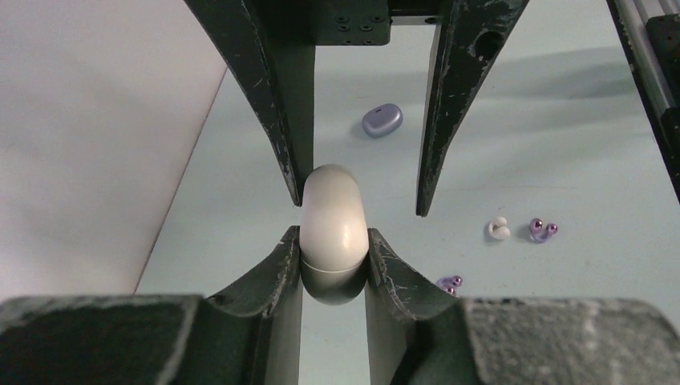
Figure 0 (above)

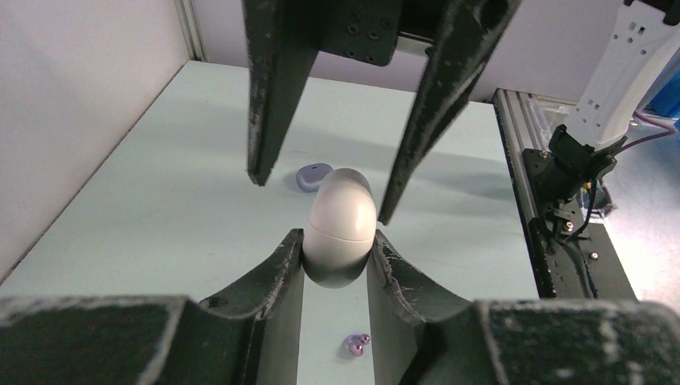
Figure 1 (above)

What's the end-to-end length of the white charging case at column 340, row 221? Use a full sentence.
Based on the photo, the length of the white charging case at column 340, row 221 is estimated at 0.045 m.

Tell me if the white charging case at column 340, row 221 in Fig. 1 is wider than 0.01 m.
Yes.

